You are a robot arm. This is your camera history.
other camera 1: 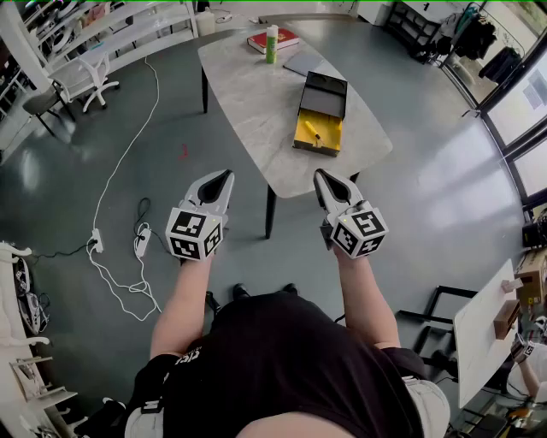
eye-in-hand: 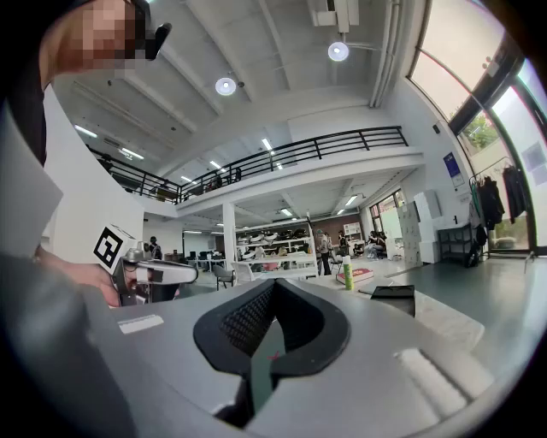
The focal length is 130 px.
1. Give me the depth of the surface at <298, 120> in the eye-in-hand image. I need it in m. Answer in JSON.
{"estimate_m": 3.61}
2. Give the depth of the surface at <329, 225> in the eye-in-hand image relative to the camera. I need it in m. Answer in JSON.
{"estimate_m": 5.99}
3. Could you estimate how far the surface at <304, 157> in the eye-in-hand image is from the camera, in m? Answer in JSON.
{"estimate_m": 3.27}
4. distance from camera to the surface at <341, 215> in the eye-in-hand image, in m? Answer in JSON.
{"estimate_m": 5.85}
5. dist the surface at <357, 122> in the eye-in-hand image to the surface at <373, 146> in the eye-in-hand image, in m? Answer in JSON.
{"estimate_m": 1.00}
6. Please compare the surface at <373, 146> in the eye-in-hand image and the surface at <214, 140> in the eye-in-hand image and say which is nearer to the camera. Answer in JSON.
{"estimate": "surface at <373, 146> in the eye-in-hand image"}
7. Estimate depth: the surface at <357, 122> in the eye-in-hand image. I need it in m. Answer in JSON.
{"estimate_m": 2.97}
